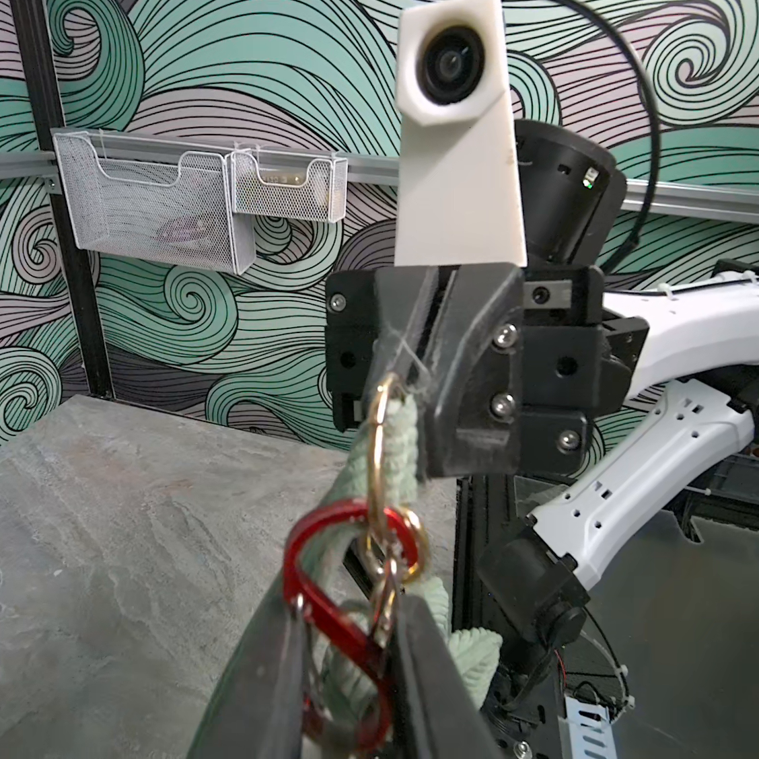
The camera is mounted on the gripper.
In the wrist view, the vertical jog that puts the tool tip in line with the red carabiner located at (x=322, y=581) is 12 mm up.
Seen from the wrist camera, the red carabiner located at (x=322, y=581) is offset from the fingertips by 5 mm left.
